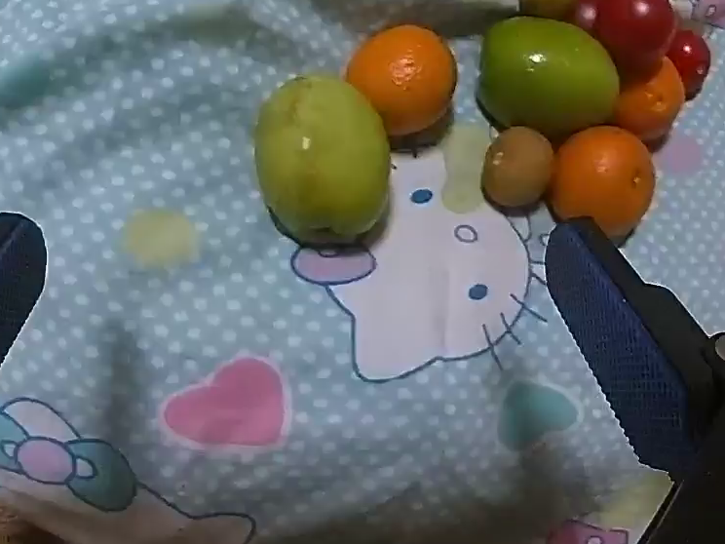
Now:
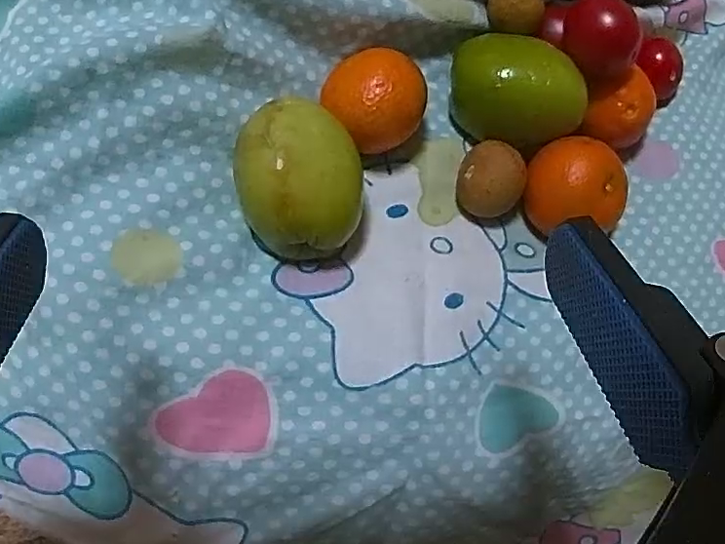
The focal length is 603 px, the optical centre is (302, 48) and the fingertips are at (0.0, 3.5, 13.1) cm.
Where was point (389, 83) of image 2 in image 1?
[419, 63]
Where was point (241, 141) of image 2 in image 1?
[264, 119]
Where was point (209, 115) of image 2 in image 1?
[230, 90]
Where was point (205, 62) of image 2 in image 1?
[228, 35]
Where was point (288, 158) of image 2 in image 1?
[315, 138]
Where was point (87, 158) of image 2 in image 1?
[100, 131]
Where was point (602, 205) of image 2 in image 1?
[629, 198]
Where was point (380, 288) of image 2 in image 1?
[402, 276]
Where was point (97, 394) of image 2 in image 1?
[104, 381]
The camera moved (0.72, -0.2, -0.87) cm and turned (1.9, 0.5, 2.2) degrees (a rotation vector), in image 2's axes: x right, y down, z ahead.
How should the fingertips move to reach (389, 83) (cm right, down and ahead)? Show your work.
Match in image 1: (419, 63)
Lens distortion: small
With the camera's turn undone = (419, 63) rotated by (-1.9, -0.5, -2.2) degrees = (415, 79)
Parallax in x = 415 - 389 = 26 px
Pixels from centre = 415 - 302 = 113 px
Depth = (focal length * move right - pixels from centre * move ahead) / parallax = (603 * 0.72 - 113 * (-0.87)) / 26 = (434.16 - (-98.31)) / 26 = 532.47 / 26 = 20.5 cm
Right of the camera = (x - centre x) * depth / focal length = (389 - 302) * 20.5 / 603 = 3.0 cm
Down from the camera = (y - centre y) * depth / focal length = (83 - 48) * 20.5 / 603 = 1.2 cm
Offset = (right, down, depth) - fingertips = (3.0, 1.2, 20.5) - (0.0, 3.5, 13.1) = (3.0, -2.3, 7.4) cm
Between the fingers? no
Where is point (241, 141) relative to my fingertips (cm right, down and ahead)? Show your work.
Match in image 1: (264, 119)
Lens distortion: small
With the camera's turn undone = (264, 119) rotated by (-1.9, -0.5, -2.2) degrees = (262, 141)
Parallax in x = 262 - 241 = 21 px
Pixels from centre = 262 - 302 = -40 px
Depth = (focal length * move right - pixels from centre * move ahead) / parallax = (603 * 0.72 - (-40) * (-0.87)) / 21 = (434.16 - 34.8) / 21 = 399.36 / 21 = 19.0 cm
Right of the camera = (x - centre x) * depth / focal length = (241 - 302) * 19.0 / 603 = -1.9 cm
Down from the camera = (y - centre y) * depth / focal length = (141 - 48) * 19.0 / 603 = 2.9 cm
Offset = (right, down, depth) - fingertips = (-1.9, 2.9, 19.0) - (0.0, 3.5, 13.1) = (-1.9, -0.6, 5.9) cm
Between the fingers? no
